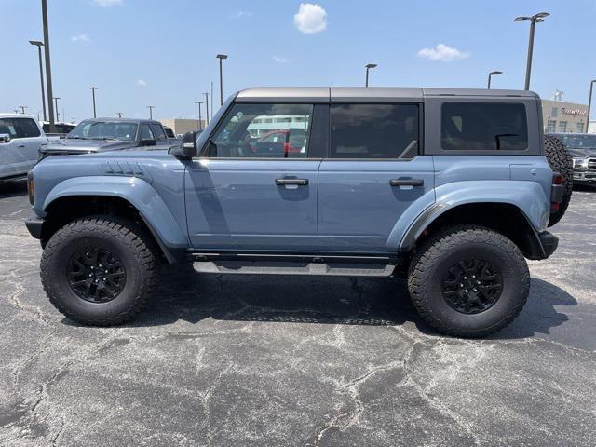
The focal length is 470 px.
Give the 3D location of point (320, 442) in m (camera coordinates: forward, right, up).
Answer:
(2.47, 0.12, -1.16)

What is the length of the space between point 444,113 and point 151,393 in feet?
9.66

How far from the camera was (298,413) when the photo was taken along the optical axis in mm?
2717

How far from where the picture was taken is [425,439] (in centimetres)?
251

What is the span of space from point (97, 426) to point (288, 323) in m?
1.82

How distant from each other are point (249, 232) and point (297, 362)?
1.09 m

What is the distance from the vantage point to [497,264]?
360 cm

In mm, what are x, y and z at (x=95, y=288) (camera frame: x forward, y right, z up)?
(3898, -1698, -543)

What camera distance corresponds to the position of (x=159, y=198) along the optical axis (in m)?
3.73

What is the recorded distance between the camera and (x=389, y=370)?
324cm

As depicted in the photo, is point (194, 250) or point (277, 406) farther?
point (194, 250)

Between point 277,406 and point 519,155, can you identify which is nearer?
point 277,406

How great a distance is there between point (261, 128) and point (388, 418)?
7.80 feet

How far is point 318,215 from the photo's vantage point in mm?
3660

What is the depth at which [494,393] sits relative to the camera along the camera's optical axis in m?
2.96

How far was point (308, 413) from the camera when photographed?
2.72 metres

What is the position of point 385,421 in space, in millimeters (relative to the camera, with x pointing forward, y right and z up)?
(2660, 498, -1132)

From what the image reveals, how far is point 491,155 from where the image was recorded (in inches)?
143

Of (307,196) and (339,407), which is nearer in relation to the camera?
(339,407)

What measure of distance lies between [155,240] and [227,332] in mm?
1009

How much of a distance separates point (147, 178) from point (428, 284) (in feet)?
7.83
